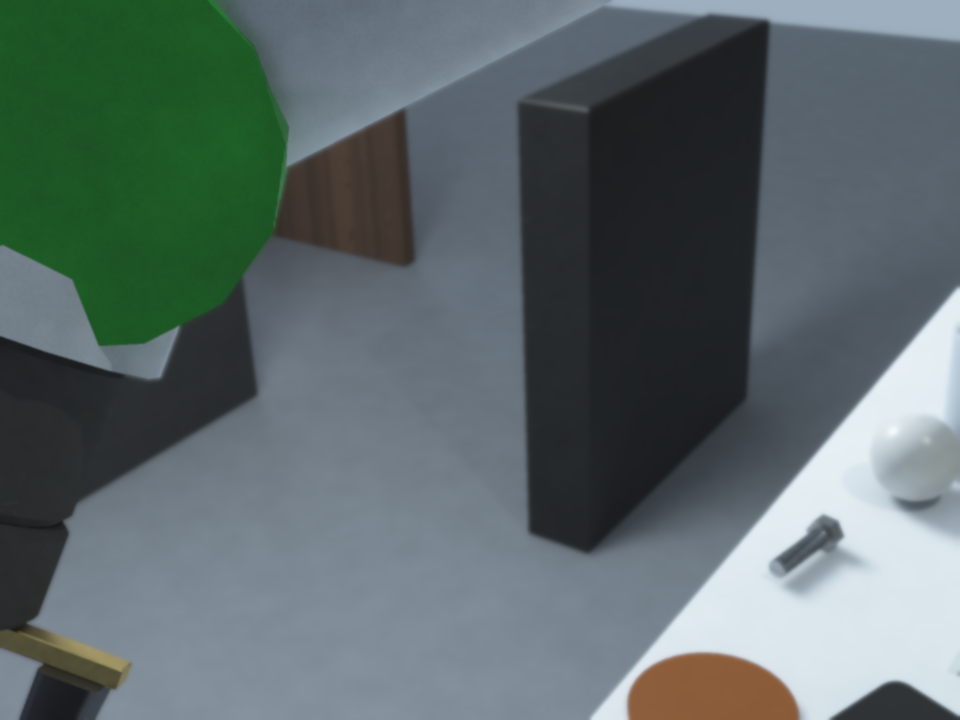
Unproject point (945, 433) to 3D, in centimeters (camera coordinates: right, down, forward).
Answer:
(28.9, 4.6, 81.4)

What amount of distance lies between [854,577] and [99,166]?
58.0 centimetres

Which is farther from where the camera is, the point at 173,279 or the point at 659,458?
the point at 659,458

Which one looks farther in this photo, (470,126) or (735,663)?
(470,126)

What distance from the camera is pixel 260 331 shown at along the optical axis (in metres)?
2.860

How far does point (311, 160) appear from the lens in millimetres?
3184

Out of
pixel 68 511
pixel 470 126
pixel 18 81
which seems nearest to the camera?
pixel 18 81

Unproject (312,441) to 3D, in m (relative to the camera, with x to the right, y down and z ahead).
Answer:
(-0.310, 0.151, 2.424)

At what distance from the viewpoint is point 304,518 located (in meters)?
2.195

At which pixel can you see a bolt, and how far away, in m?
(808, 545), 0.777 m

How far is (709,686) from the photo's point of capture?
68.5 centimetres

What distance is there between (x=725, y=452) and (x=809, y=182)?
58.36 inches

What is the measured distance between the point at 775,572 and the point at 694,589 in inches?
49.03

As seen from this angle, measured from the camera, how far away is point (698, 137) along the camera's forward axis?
205.0 cm

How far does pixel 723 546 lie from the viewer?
81.81 inches

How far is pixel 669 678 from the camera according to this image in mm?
692

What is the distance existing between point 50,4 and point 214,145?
0.155 feet

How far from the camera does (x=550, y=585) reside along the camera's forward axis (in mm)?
2004
